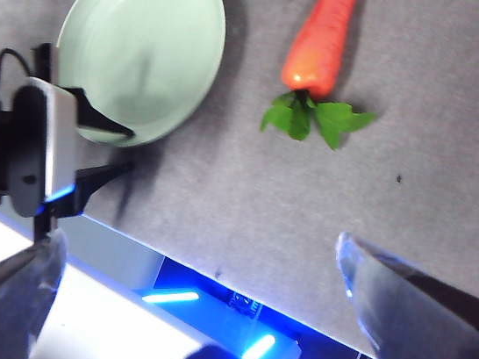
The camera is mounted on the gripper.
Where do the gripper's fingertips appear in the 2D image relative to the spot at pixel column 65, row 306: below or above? above
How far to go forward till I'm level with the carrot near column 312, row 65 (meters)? 0.198 meters
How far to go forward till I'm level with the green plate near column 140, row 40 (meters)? 0.331 meters
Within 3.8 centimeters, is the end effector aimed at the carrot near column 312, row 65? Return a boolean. false
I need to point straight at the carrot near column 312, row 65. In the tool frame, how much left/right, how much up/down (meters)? right: 0.083 meters / up: 0.035 meters
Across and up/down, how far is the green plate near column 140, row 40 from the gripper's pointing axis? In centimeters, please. left: 6.8 centimeters / up: 4.5 centimeters
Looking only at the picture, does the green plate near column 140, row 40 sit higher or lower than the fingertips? higher
